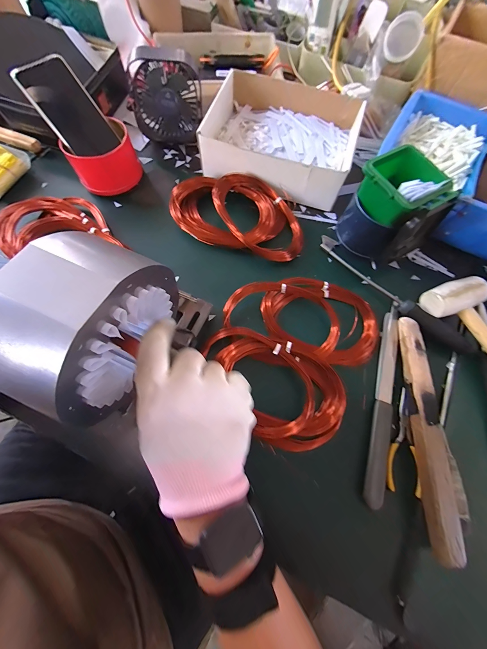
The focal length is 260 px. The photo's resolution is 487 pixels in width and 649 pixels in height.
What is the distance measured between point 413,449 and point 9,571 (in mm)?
436

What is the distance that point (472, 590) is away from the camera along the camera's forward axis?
11.56 inches

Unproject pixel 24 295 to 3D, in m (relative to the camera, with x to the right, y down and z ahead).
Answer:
(-0.159, -0.021, 0.186)

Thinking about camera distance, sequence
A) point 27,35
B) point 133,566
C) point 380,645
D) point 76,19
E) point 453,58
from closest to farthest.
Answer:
point 133,566
point 453,58
point 27,35
point 76,19
point 380,645

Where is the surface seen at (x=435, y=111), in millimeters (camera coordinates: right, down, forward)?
(335, -372, 446)

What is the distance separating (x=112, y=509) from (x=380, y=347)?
18.63 inches

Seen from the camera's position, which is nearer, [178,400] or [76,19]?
[178,400]

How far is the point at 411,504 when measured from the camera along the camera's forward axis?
0.997 feet

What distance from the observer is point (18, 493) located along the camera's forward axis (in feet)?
1.264

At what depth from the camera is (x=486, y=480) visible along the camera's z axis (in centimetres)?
32.6

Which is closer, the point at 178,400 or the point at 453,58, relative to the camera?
the point at 178,400

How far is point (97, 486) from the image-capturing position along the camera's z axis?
40.3 cm

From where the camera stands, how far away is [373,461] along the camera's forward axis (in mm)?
306

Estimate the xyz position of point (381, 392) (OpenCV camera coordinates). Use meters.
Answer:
(0.182, 0.090, 0.338)

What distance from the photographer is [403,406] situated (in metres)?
0.334

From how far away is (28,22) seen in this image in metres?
0.453

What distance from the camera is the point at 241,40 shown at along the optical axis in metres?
0.527

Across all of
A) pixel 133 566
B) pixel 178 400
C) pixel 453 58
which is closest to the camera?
pixel 178 400

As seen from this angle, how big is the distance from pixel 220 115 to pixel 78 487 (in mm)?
662

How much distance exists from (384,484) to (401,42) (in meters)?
0.720

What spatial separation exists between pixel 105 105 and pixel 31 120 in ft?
0.433

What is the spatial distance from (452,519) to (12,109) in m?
0.820

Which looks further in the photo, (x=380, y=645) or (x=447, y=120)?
(x=380, y=645)
